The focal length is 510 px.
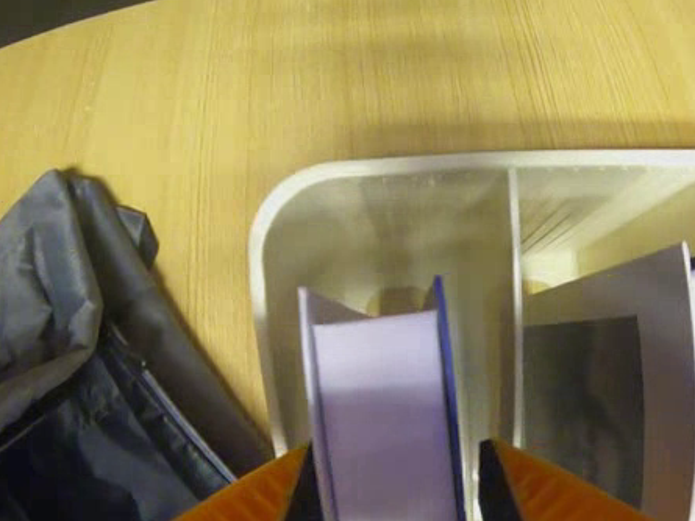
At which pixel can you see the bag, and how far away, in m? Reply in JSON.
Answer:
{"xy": [39, 393], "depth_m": 0.184}

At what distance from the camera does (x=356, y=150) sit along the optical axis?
13.92 inches

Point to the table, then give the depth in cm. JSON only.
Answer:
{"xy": [383, 66], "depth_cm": 36.2}

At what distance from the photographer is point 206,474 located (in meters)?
0.261

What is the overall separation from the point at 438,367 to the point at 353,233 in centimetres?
12.3

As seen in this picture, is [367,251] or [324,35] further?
[324,35]

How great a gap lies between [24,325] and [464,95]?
14.55 inches

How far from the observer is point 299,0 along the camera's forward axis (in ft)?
1.275

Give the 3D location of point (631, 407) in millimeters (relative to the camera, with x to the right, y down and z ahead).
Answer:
(75, 46, 113)

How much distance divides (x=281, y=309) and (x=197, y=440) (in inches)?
5.49

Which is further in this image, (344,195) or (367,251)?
(367,251)

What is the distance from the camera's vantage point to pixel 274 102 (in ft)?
1.217

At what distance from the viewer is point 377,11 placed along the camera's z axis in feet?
1.226

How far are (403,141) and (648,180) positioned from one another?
0.215m

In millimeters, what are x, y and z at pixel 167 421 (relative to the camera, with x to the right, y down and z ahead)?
(-108, 109, 270)

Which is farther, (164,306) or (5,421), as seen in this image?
(164,306)

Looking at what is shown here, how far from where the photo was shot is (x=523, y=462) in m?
0.122

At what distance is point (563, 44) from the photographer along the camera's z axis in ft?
1.125

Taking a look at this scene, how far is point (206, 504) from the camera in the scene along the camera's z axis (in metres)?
0.110
